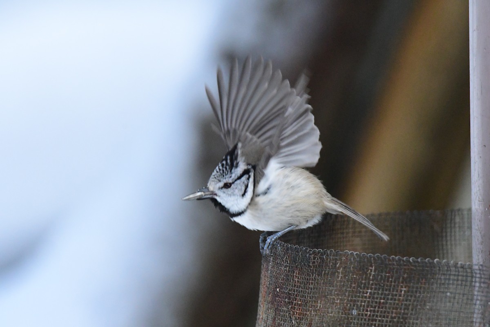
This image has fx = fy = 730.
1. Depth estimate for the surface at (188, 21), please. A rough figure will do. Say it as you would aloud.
forty-two centimetres
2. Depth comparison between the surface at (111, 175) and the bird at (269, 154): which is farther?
the surface at (111, 175)
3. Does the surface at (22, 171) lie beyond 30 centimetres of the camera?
yes
